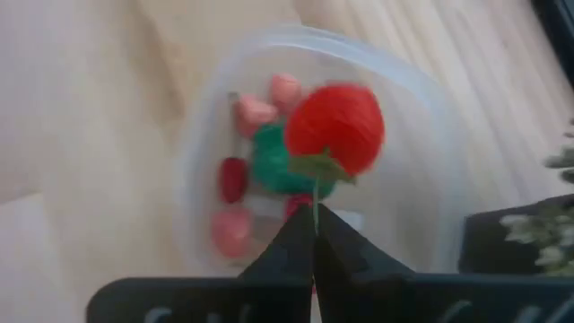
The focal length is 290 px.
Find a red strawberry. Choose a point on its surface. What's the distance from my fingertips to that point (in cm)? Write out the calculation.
Where the fingertips would meet: pixel (313, 213), depth ~ 10.9 cm
Red strawberry: pixel (336, 127), depth ~ 11.1 cm
Ahead = object depth - fingertip depth = 11.1 - 10.9 = 0.2 cm
Right of the fingertips ~ 0.9 cm
Down from the fingertips ~ -3.2 cm
Straight-line distance = sqrt(ahead**2 + right**2 + down**2) = sqrt(0.2**2 + 0.9**2 + (-3.2)**2) = 3.3 cm
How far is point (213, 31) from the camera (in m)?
0.214
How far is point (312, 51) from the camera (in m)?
0.234
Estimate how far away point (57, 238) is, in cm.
16.6
